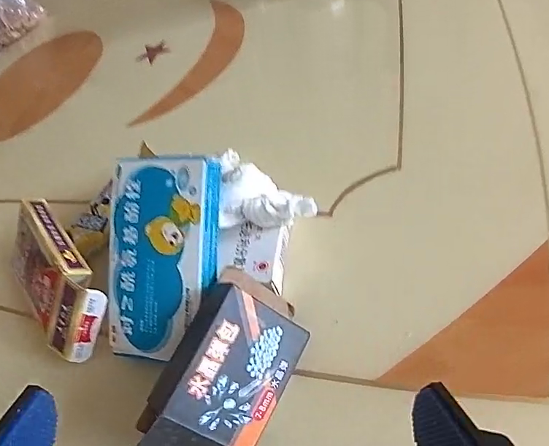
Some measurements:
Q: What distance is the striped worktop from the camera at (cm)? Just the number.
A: Not in the image.
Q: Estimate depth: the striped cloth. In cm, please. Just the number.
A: No striped cloth in view.
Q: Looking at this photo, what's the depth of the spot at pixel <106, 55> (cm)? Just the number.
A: 45
